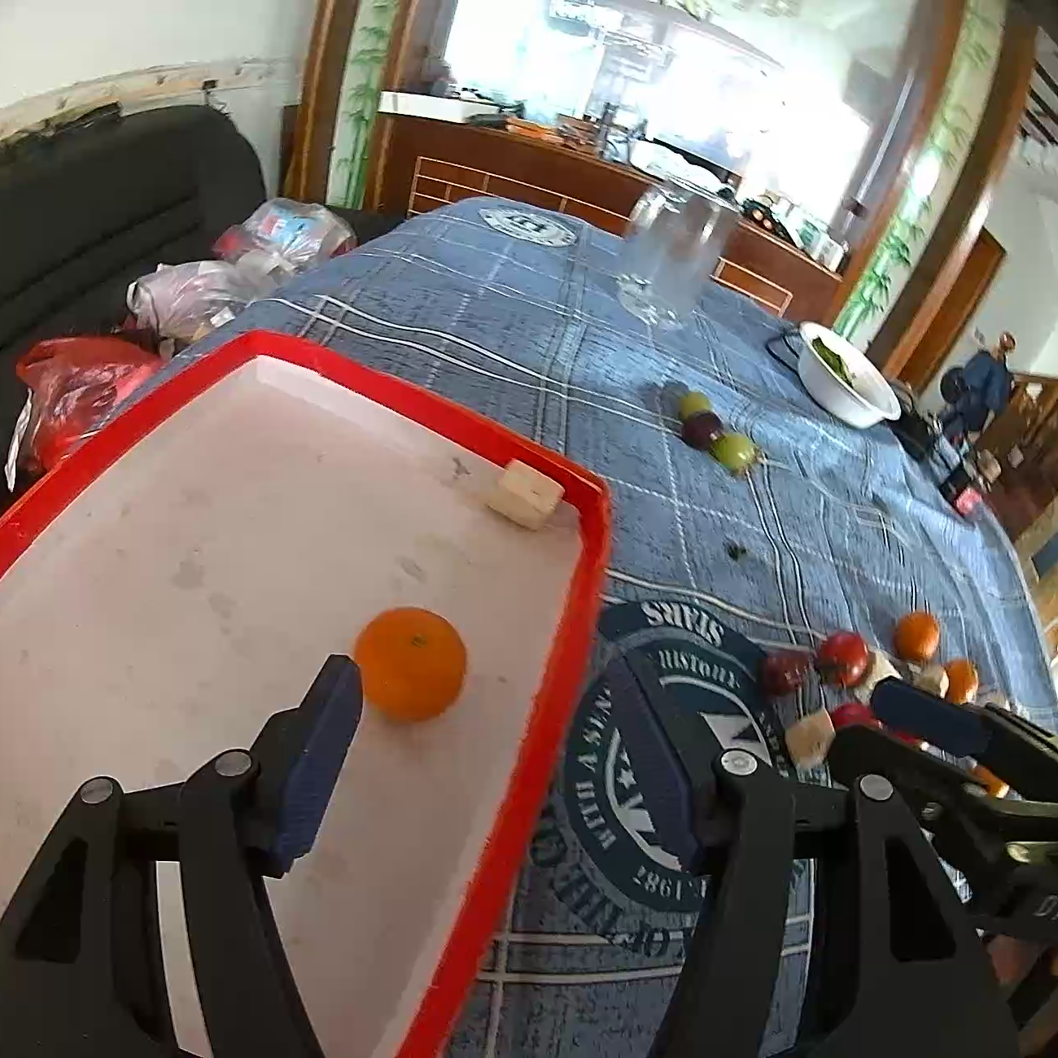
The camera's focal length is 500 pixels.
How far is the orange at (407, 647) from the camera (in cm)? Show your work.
Physical size ≈ 3.4 cm
Endpoints: (396, 609), (428, 717)
Size in pixels = sqrt((428 - 396)^2 + (717 - 609)^2) = 113 px
Depth = focal length * physical size / size in pixels = 500 * 3.4 / 113 = 15.0 cm
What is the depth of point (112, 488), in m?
0.166
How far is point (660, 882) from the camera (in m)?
0.139
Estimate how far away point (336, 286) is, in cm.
31.4
